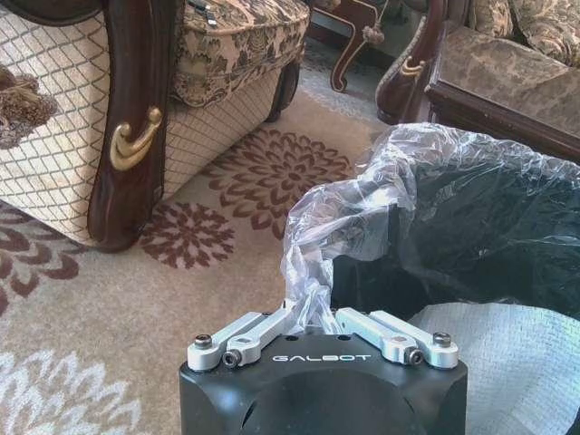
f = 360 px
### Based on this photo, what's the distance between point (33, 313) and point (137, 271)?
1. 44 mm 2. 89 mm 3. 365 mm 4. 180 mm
4

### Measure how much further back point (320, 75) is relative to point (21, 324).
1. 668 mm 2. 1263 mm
2

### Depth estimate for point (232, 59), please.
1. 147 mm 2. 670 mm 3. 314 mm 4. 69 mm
2

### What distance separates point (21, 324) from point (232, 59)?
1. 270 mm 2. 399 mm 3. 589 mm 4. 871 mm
3

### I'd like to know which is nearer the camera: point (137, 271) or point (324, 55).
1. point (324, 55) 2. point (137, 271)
2

